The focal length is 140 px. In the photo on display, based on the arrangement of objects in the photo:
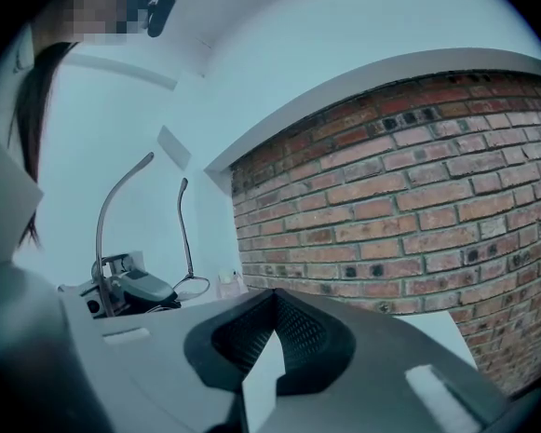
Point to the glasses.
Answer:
(99, 223)

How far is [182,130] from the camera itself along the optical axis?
0.599 meters

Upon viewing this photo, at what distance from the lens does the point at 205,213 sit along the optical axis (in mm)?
632

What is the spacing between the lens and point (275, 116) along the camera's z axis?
0.405 m

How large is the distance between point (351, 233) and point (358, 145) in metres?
0.274

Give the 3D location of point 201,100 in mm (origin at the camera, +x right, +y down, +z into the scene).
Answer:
(-388, -646, 615)

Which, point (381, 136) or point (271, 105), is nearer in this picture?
point (381, 136)

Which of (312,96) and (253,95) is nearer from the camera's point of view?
(312,96)

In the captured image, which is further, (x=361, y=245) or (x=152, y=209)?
(x=152, y=209)

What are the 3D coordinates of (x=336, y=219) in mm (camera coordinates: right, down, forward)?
(205, 8, 410)

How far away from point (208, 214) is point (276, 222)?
1.084 ft

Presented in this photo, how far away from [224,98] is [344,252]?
84.0 cm

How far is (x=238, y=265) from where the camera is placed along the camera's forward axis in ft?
2.276

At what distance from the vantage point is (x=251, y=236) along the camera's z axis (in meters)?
0.650

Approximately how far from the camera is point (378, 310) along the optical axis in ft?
1.009

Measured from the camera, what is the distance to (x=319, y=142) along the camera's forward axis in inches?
17.54

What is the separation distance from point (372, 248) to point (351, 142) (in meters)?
0.331

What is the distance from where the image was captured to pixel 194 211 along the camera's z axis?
0.599 meters
